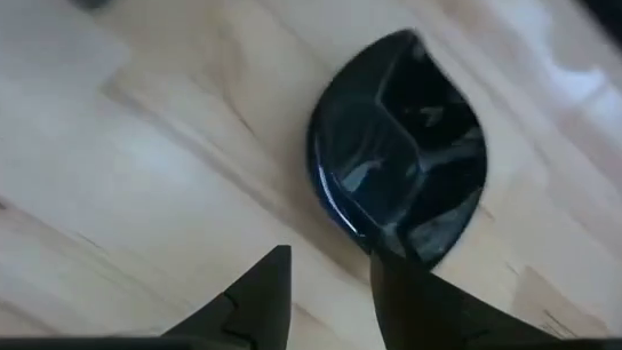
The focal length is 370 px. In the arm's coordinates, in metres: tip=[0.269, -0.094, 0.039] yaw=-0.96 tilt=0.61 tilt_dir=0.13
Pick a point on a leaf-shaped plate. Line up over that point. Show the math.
Leaf-shaped plate: at (399, 150)
Where the gripper would land: (286, 261)
Gap right in the picture ≈ 0.042 m
Gap up in the picture ≈ 0.045 m
Picture right, in the arm's axes = (cos(yaw), sin(yaw)) = (cos(-0.96), sin(-0.96)) = (0.574, -0.819)
Picture up, in the arm's axes = (-sin(yaw), cos(yaw)) = (0.819, 0.574)
Move = gap right × picture right + gap up × picture up = 0.042 × (0.574, -0.819) + 0.045 × (0.819, 0.574) = (0.061, -0.009) m
Goal = tip + move = (0.269, -0.094) + (0.061, -0.009) = (0.330, -0.103) m
Length of the move = √(0.061² + (-0.009)²) = 0.062 m
Lined up before moving (within 0.02 m)? 0.062 ≥ 0.02, so no
